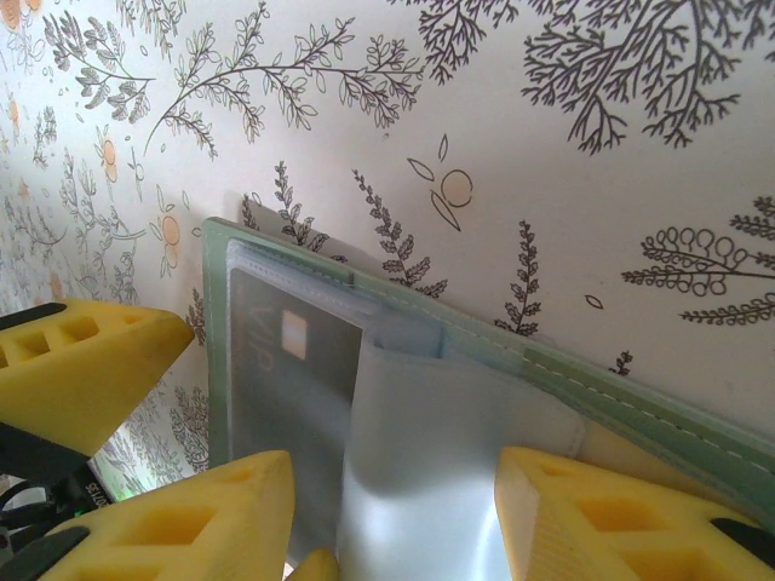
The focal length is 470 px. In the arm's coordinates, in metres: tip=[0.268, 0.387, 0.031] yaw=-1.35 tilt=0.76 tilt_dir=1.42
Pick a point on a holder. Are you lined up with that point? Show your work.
Holder: pixel (630, 400)
Going straight down, the gripper lands at: (402, 466)
Error right in the picture ~ 0.037 m
Error up in the picture ~ 0.019 m
Picture right, in the arm's axes = (cos(yaw), sin(yaw)) = (cos(-1.35), sin(-1.35)) = (0.219, -0.976)
Picture up, in the arm's axes = (-sin(yaw), cos(yaw)) = (0.976, 0.219)
Move = error right * picture right + error up * picture up = 0.037 * (0.219, -0.976) + 0.019 * (0.976, 0.219) = (0.027, -0.032) m
Goal = tip + move = (0.268, 0.387) + (0.027, -0.032) = (0.295, 0.355) m
Length of the move = sqrt(0.027**2 + (-0.032)**2) = 0.042 m
Lined up (within 0.02 m)? 0.042 >= 0.02, so no
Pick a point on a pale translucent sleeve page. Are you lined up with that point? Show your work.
Pale translucent sleeve page: pixel (423, 484)
Going straight down, the gripper lands at: (402, 466)
Error right in the picture ~ 0.003 m
Error up in the picture ~ -0.005 m
Picture right, in the arm's axes = (cos(yaw), sin(yaw)) = (cos(-1.35), sin(-1.35)) = (0.219, -0.976)
Picture up, in the arm's axes = (-sin(yaw), cos(yaw)) = (0.976, 0.219)
Move = error right * picture right + error up * picture up = 0.003 * (0.219, -0.976) + (-0.005) * (0.976, 0.219) = (-0.004, -0.004) m
Goal = tip + move = (0.268, 0.387) + (-0.004, -0.004) = (0.264, 0.383) m
Length of the move = sqrt((-0.004)**2 + (-0.004)**2) = 0.006 m
Lined up (within 0.02 m)? 0.006 < 0.02, so yes
